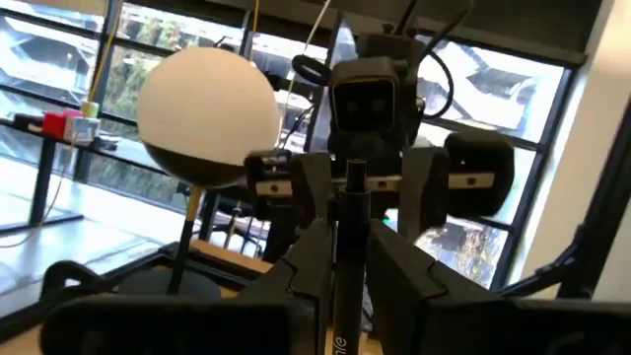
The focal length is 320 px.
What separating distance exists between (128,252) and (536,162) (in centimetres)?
350.3

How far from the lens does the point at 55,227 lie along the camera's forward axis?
7.618 ft

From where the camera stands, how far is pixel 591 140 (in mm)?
2613

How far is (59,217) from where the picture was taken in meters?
2.456

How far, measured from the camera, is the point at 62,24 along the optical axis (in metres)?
3.265

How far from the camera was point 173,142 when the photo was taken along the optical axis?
1.281ft

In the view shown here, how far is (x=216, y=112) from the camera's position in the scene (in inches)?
15.76

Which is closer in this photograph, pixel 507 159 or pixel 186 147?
pixel 507 159

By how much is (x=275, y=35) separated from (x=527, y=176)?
2.733 meters

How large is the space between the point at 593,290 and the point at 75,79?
4253mm

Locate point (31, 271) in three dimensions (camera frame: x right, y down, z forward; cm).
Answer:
(-161.4, 51.2, 176.9)

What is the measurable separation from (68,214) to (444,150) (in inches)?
124.03

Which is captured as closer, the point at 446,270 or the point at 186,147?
the point at 446,270

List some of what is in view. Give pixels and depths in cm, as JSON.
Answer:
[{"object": "dark pen", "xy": [350, 237], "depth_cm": 10.5}]

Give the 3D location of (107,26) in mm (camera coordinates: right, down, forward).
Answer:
(-2161, -1585, 3233)

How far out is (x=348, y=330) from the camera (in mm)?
111

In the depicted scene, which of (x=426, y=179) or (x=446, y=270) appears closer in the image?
(x=446, y=270)

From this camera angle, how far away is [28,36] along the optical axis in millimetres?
3297
